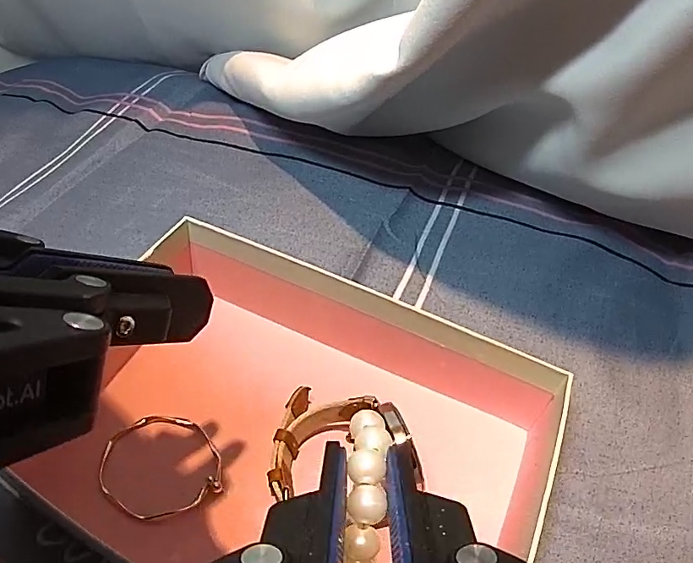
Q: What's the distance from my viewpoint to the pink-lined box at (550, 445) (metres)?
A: 0.19 m.
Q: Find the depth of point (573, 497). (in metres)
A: 0.21 m.
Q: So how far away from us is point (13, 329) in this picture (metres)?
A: 0.06 m.
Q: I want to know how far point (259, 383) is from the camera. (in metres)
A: 0.25 m.
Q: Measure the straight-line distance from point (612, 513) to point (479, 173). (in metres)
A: 0.26 m.
